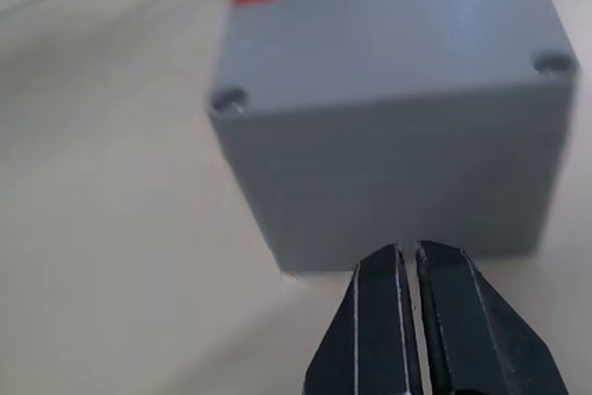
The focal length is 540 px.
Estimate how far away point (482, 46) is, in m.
0.09
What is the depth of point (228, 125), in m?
0.09
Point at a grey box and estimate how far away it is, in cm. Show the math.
Pixel: (428, 105)
Edge pixels: (211, 105), (576, 72)
Span in pixels = sqrt((576 - 211)^2 + (105 - 72)^2) = 366 px
True span: about 6.3 cm
Distance = focal length * true span / span in pixels = 540 * 6.3 / 366 = 9.3 cm
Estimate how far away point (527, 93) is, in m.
0.09
